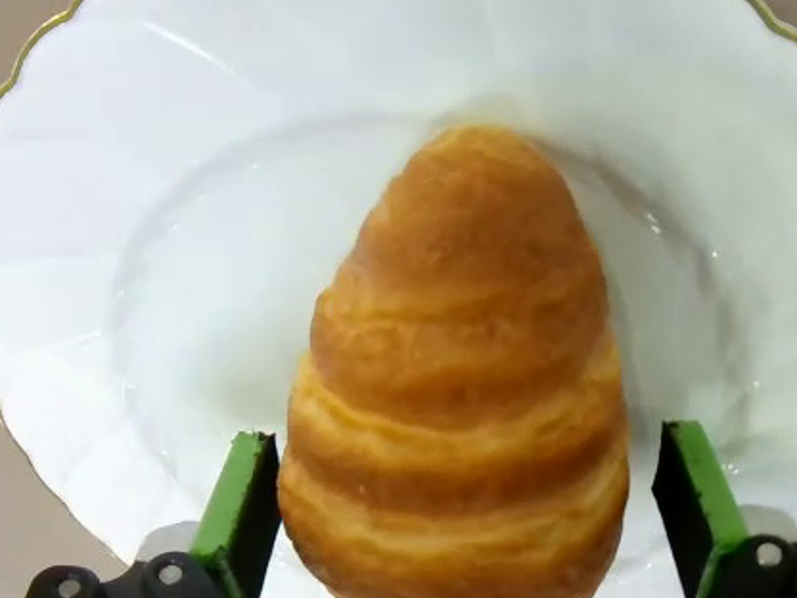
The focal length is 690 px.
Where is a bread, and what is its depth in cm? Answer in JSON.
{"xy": [456, 470], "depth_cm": 10.4}
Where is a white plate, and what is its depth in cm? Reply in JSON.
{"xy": [196, 135], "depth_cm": 11.4}
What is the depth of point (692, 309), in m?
0.124
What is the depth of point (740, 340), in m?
0.124
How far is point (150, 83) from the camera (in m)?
0.108
